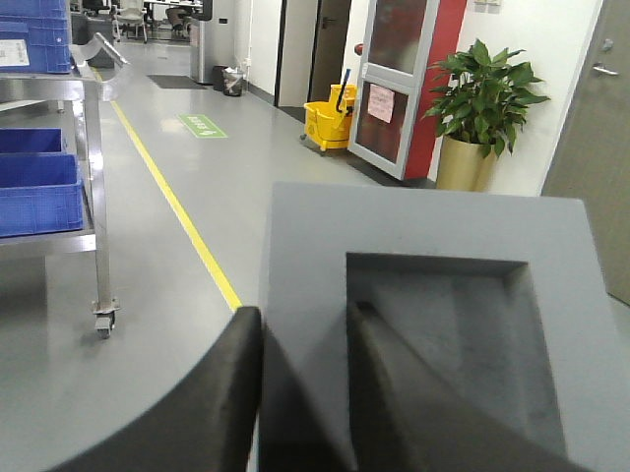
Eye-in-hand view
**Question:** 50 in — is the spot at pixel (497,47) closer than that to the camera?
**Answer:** no

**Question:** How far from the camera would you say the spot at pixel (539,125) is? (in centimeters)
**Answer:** approximately 253.2 cm

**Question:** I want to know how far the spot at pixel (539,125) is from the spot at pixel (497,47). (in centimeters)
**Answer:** approximately 52.6 cm

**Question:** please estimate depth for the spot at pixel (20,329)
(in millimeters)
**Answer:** approximately 1670 mm

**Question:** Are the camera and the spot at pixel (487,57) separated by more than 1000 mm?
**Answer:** yes

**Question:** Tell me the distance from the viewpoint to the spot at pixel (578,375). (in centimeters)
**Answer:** approximately 11.9 cm

